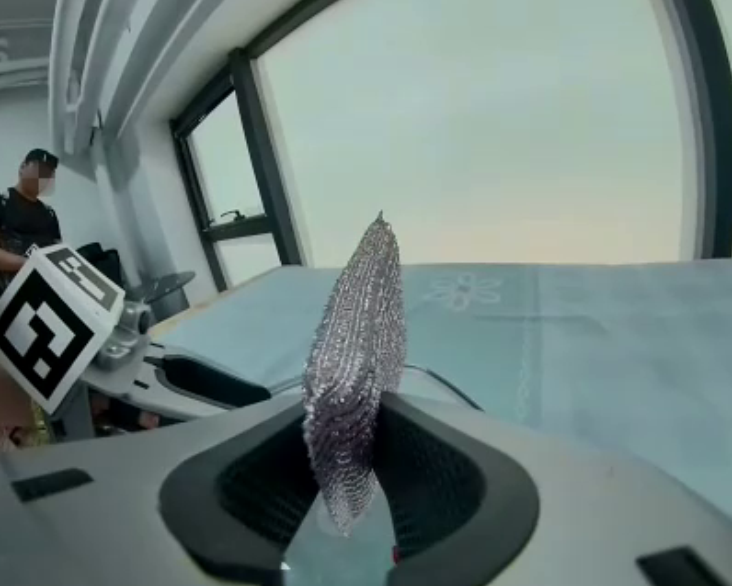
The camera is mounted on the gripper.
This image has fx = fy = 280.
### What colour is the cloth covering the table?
Pale blue

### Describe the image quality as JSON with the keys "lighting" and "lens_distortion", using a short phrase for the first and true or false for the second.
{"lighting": "bright light from large windows", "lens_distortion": true}

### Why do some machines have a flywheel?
A flywheel stores rotational energy and helps keep the machine's speed steady.

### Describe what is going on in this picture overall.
A gripper with dark fingers is holding up a shiny, ridged, silvery object in front of a table covered with a cloth. Large windows fill much of the background. On the left, a person in a cap stands near another device with a black-and-white marker cube on it.

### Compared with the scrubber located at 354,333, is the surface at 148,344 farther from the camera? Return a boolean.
True

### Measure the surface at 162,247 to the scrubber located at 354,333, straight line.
2.256 m.

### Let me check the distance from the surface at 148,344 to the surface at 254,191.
1.472 m.

